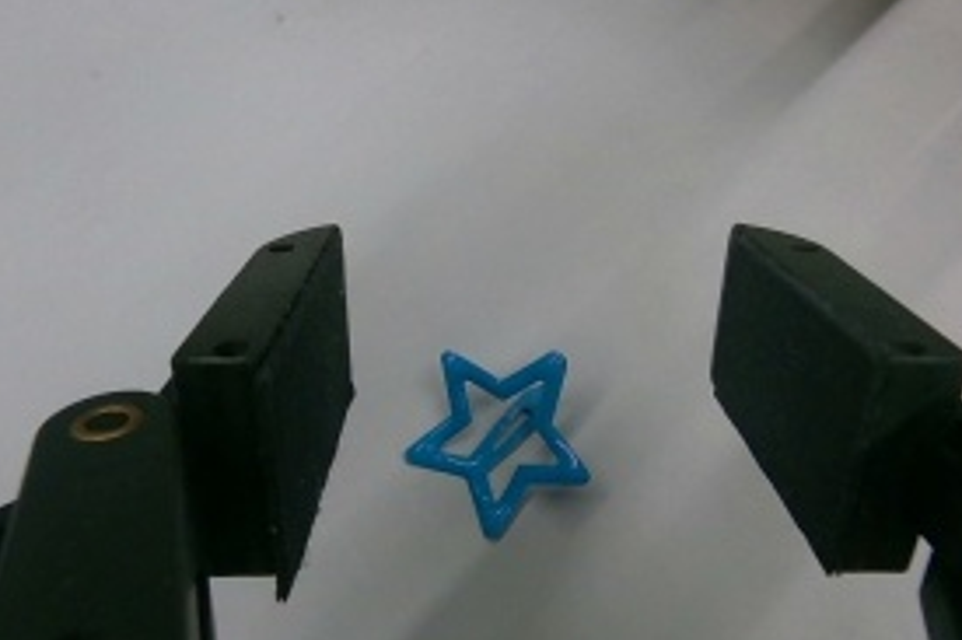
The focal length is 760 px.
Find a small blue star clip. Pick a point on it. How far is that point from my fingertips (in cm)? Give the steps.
Where the fingertips would meet: pixel (550, 332), depth ≈ 11.2 cm
Small blue star clip: pixel (536, 382), depth ≈ 13.6 cm
Ahead = object depth - fingertip depth = 13.6 - 11.2 = 2.4 cm
Right of the fingertips ≈ 0.0 cm
Down from the fingertips ≈ 0.9 cm
Straight-line distance = √(ahead² + right² + down²) = √(2.4² + 0.0² + 0.9²) = 2.6 cm
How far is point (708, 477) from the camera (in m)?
0.13
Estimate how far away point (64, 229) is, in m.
0.15
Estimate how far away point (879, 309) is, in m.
0.08
